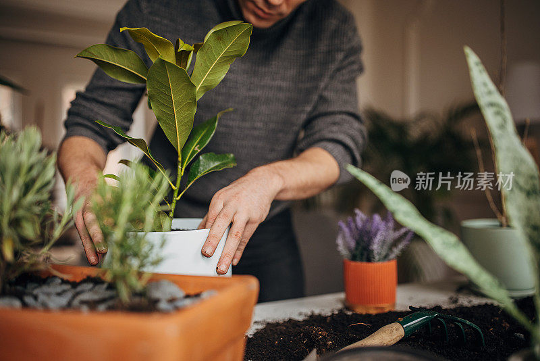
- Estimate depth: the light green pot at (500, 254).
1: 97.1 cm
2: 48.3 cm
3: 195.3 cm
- 1
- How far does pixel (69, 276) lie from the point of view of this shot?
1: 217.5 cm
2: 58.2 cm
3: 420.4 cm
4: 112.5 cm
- 2
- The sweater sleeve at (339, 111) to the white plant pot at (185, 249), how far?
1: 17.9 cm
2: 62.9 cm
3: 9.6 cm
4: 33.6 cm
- 2
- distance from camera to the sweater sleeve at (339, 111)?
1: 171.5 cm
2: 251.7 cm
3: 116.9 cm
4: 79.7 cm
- 3
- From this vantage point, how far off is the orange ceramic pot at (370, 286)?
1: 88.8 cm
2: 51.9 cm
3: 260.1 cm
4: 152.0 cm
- 1
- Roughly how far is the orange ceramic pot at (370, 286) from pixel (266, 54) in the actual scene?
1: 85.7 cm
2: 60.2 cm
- 2
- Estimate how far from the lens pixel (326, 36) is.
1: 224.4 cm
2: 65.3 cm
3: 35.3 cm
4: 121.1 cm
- 4
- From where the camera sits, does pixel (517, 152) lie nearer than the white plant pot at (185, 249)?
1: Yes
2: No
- 1
